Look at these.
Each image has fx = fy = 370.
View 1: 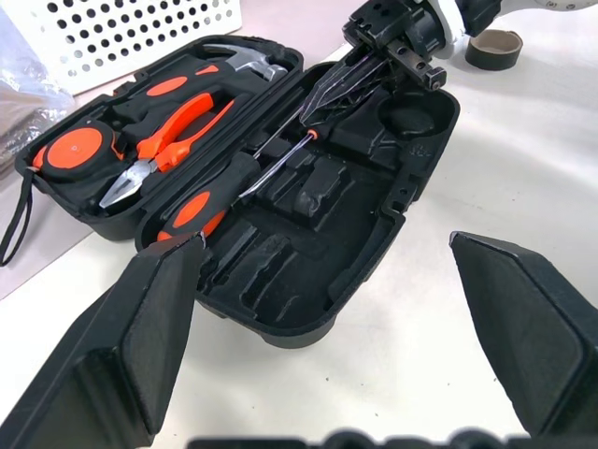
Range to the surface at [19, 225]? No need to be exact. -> 30 cm.
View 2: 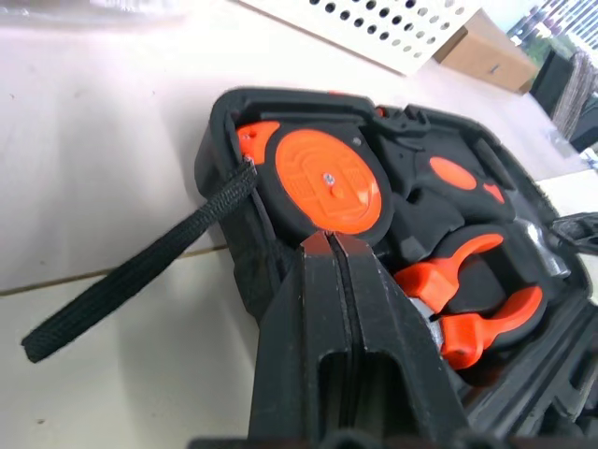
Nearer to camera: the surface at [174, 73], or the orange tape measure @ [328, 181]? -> The orange tape measure @ [328, 181].
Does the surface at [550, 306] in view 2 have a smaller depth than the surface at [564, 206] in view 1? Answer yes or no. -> Yes.
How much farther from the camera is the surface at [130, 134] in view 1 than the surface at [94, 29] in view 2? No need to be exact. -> 12 cm.
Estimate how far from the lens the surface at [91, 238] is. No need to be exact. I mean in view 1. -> 29 cm.
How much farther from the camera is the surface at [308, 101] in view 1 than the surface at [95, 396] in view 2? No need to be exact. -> 17 cm.
